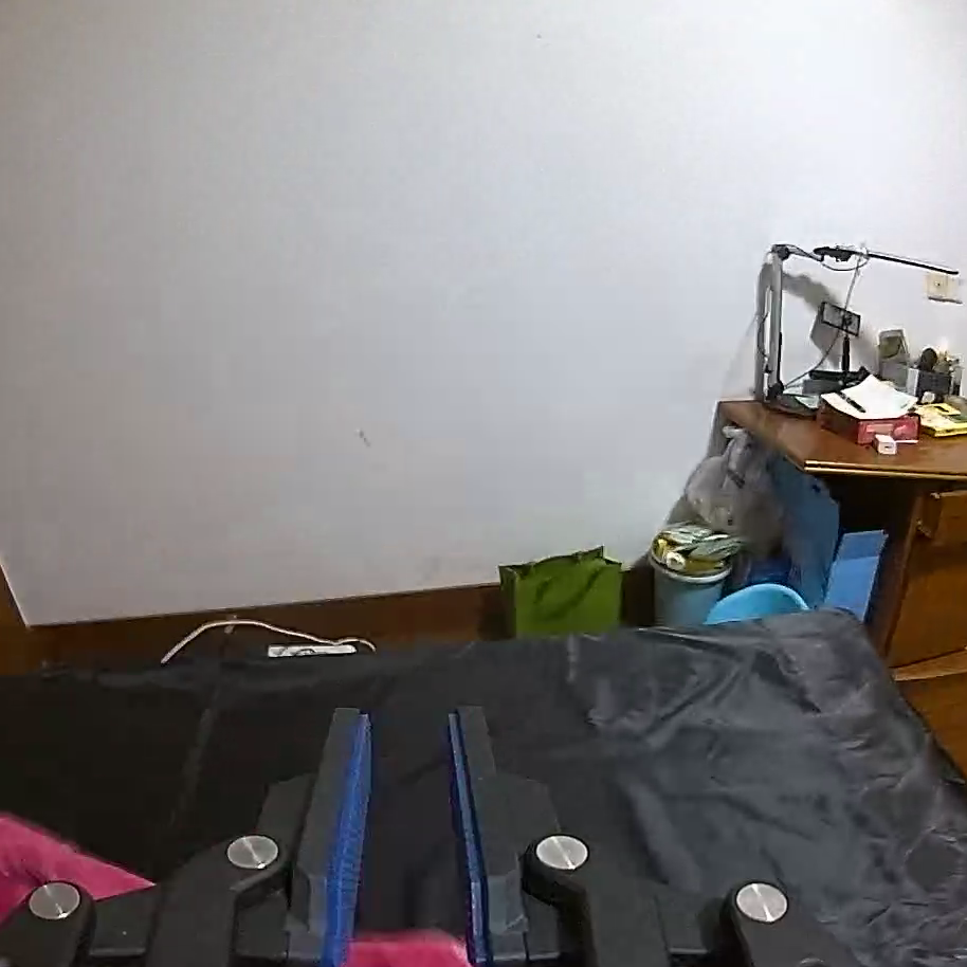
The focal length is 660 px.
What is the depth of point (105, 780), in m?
0.51
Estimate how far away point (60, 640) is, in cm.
186.9
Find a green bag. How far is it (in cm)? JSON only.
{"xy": [570, 593], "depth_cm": 167.1}
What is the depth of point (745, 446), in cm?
148.6
